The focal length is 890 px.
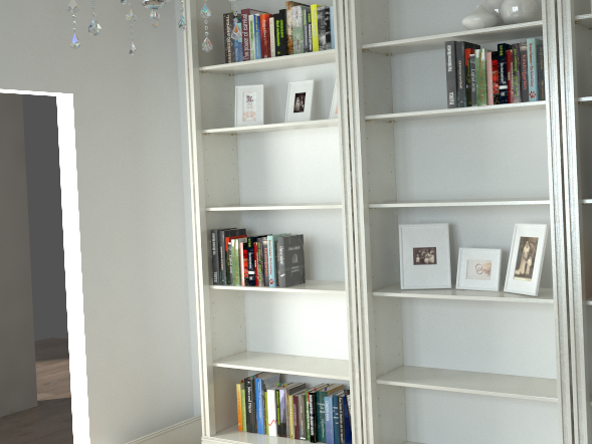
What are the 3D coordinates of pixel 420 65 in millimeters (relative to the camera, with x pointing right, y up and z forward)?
(601, 755, 4288)

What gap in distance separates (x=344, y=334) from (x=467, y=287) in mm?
827

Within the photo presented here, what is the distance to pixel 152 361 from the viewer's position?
493 cm

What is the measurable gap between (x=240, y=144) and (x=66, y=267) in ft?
3.78

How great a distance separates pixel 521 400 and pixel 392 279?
81 cm

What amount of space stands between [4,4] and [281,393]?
2.34 m

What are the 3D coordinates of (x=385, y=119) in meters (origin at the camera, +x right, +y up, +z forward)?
(0.42, 0.48, 4.14)

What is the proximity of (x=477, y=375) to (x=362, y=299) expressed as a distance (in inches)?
25.4

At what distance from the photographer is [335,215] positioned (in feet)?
15.1

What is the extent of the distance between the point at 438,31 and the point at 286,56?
2.42ft

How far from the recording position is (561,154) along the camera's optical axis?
3576 mm

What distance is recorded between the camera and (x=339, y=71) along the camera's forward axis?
4.10m

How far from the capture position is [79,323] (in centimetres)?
453

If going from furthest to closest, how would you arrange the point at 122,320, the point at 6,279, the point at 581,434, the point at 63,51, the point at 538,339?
the point at 6,279 > the point at 122,320 > the point at 63,51 > the point at 538,339 > the point at 581,434

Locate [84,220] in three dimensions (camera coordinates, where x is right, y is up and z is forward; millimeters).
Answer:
(-1074, 8, 4522)

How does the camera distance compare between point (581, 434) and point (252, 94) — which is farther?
point (252, 94)

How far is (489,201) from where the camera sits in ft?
12.5

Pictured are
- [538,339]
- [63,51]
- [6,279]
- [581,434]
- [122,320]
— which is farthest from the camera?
[6,279]

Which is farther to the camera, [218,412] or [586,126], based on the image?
[218,412]

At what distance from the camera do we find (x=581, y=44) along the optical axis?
146 inches

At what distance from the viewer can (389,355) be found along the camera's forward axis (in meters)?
4.32

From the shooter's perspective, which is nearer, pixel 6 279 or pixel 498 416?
pixel 498 416

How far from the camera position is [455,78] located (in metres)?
3.84
